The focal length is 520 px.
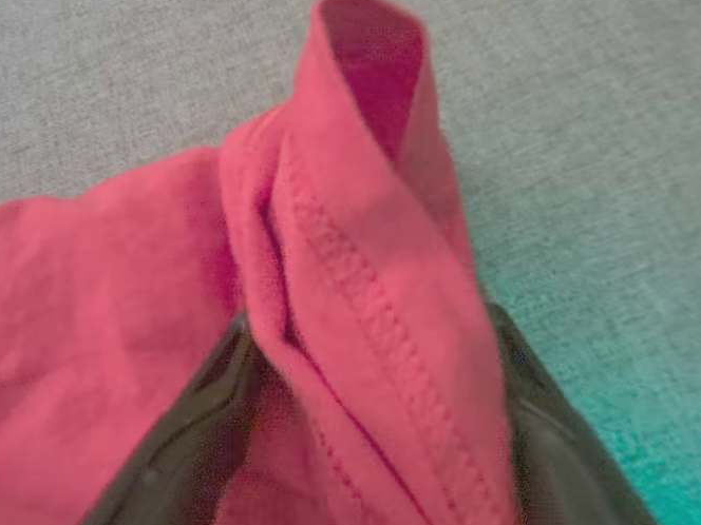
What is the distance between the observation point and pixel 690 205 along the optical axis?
0.10m

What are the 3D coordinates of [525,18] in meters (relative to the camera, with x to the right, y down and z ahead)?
(0.041, -0.057, 0.122)

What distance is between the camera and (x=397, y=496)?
0.245ft

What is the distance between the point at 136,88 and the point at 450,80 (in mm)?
80

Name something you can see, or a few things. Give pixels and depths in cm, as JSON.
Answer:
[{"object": "raised hem", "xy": [361, 279], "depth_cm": 7.8}]

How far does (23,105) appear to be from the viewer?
0.14 meters

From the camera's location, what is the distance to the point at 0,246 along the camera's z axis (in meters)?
0.11

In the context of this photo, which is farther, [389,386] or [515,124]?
[515,124]

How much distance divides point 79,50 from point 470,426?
14.5 cm

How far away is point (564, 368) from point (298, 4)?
0.11 meters

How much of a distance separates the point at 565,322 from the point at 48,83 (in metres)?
0.14

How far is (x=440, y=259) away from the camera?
0.260ft

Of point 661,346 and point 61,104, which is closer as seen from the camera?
point 661,346

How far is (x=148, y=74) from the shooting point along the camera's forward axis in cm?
13.8

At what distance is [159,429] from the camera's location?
7.6 centimetres

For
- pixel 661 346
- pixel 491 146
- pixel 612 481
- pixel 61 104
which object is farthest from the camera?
pixel 61 104

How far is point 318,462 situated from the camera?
8.3 centimetres

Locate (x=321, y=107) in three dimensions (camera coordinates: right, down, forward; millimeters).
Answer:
(-4, -23, 78)
